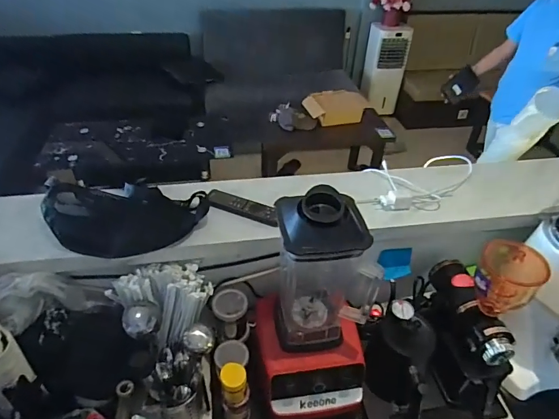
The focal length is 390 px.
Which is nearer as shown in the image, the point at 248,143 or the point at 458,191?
the point at 458,191

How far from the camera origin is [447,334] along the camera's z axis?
790 mm

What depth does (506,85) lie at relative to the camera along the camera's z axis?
1.816 m

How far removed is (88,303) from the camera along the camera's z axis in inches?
30.03

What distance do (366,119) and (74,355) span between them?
195.9 cm

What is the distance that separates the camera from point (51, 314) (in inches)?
27.42

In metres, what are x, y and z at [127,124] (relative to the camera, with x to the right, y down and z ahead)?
(-0.890, -0.497, 2.291)

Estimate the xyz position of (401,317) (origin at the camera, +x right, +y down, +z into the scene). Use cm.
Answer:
(23.2, 20.7, 74.6)

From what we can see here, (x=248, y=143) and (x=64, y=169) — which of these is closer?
(x=64, y=169)

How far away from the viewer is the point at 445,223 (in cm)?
83.2

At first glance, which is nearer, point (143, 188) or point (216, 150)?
point (143, 188)

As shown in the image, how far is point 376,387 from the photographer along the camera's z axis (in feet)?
2.590

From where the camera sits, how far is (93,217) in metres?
0.744

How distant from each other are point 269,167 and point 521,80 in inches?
51.22

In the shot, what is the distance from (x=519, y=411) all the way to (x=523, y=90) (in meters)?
1.462

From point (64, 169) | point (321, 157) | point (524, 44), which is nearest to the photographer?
point (524, 44)

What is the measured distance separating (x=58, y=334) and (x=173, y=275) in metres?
0.225

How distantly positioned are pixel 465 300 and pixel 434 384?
191mm

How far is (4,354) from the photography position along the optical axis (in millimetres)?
638

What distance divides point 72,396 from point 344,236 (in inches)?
23.12

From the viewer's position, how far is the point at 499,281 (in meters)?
0.693

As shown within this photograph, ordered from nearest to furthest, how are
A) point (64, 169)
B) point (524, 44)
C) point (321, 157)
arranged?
point (524, 44), point (64, 169), point (321, 157)

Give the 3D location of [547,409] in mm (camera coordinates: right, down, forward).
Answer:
(567, 424, 827)
